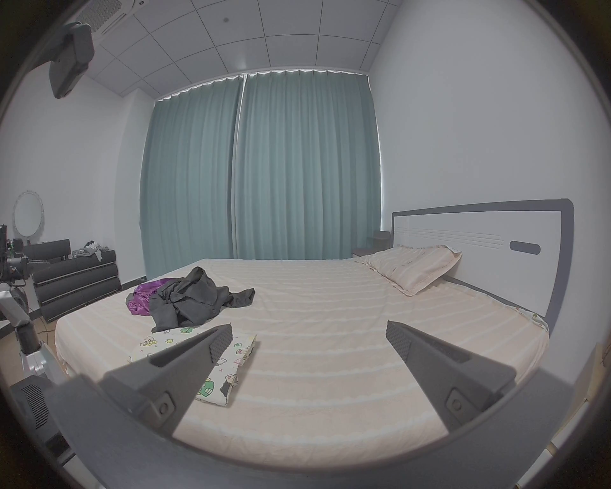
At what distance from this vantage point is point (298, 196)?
180.3 cm

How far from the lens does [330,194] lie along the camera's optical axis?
1810 millimetres

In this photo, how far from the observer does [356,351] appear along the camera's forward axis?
38.6 centimetres

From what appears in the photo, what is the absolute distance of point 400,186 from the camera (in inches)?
54.73

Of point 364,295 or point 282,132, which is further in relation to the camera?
point 282,132

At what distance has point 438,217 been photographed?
2.980 feet

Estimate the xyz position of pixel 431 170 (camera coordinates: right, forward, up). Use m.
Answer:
(0.913, 0.940, 0.533)

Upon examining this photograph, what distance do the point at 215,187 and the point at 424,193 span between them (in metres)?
2.12

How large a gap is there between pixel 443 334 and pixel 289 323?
511 millimetres

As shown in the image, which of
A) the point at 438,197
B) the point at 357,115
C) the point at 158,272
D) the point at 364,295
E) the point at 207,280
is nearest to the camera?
the point at 207,280

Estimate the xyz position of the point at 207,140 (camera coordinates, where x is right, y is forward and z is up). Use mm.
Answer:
(-1243, 1672, 1316)

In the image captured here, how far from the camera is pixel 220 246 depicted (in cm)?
185.8

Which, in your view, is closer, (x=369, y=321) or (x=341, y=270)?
(x=369, y=321)

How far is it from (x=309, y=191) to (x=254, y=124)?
108.7 cm

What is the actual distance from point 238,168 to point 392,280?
1.89m

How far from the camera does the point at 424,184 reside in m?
1.05

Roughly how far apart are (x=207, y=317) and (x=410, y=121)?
6.282 feet

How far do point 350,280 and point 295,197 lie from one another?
1191 millimetres

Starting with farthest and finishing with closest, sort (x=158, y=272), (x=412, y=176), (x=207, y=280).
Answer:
(x=158, y=272)
(x=412, y=176)
(x=207, y=280)

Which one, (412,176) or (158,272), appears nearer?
(412,176)

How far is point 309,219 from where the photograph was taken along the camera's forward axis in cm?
184.0

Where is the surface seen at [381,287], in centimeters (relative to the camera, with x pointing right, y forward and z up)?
(40.1, 81.0, -22.6)

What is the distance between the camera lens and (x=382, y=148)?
163.9 cm
